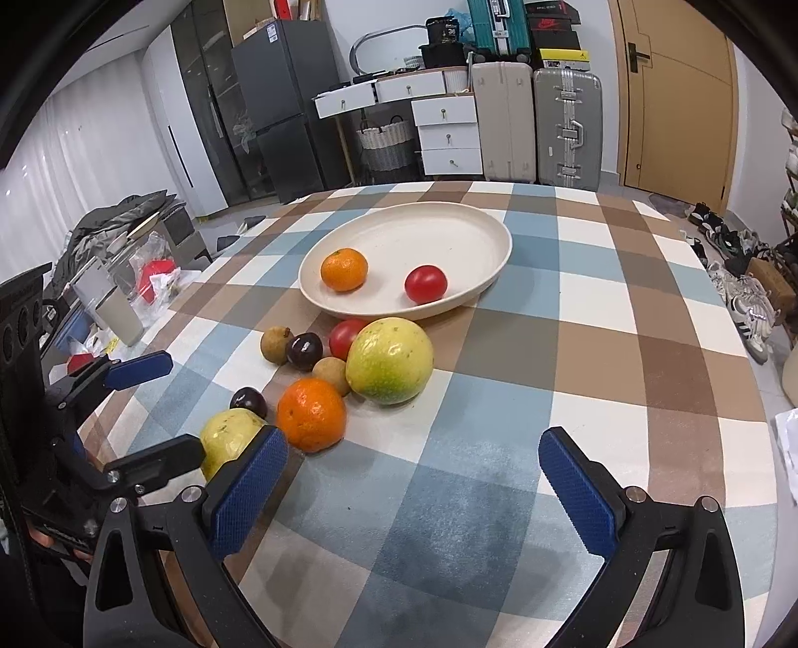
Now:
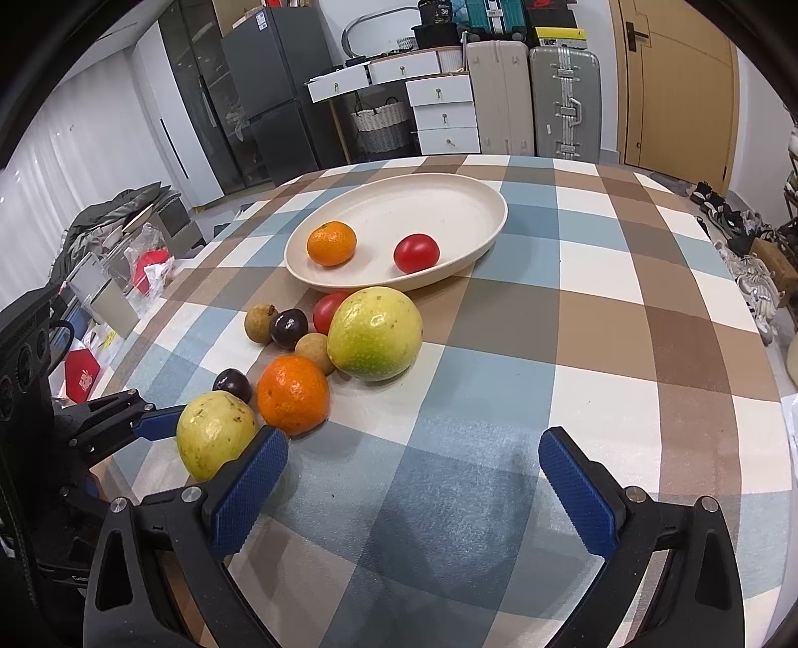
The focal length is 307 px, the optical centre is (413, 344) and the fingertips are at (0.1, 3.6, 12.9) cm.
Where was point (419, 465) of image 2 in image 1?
[429, 481]
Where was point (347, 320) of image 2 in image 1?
[366, 348]
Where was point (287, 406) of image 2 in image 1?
[309, 426]
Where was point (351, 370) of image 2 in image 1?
[368, 394]
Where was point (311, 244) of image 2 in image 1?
[325, 269]
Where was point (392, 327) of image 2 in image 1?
[408, 357]
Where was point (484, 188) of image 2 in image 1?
[489, 220]
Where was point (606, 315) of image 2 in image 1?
[601, 345]
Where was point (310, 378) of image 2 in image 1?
[330, 400]
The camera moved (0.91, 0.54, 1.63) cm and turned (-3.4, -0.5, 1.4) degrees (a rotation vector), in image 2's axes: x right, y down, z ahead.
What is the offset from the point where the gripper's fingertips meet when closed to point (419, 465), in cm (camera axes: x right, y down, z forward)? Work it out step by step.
In image 1: (429, 481)
Lens distortion: too large to triangulate
Estimated depth ≈ 15.0 cm
Right of the camera ≈ 0.3 cm
Down from the camera ≈ 6.3 cm
Offset = (right, down, depth) - fingertips = (0.3, 6.3, 15.0) - (0.1, 3.6, 12.9) = (0.2, 2.7, 2.1) cm
Would closing now pinch that exact spot? no
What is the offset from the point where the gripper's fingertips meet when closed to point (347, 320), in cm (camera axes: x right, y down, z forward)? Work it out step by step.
In image 1: (366, 348)
Lens distortion: small
Without the rotation = (366, 348) rotated by (3.4, 0.5, -1.4) degrees = (369, 331)
Shift in x = 369 - 347 = 22 px
Pixels from centre = 369 - 413 = -44 px
Depth = (focal length × move right - pixels from centre × move ahead) / shift = (307 × 0.91 - (-44) × 1.63) / 22 = (279.37 - (-71.72)) / 22 = 351.09 / 22 = 16.0 cm
Right of the camera = (x - centre x) × depth / focal length = (347 - 413) × 16.0 / 307 = -3.4 cm
Down from the camera = (y - centre y) × depth / focal length = (320 - 344) × 16.0 / 307 = -1.3 cm
Offset = (right, down, depth) - fingertips = (-3.4, -1.3, 16.0) - (0.1, 3.6, 12.9) = (-3.5, -4.9, 3.1) cm
Would closing now pinch that exact spot? no
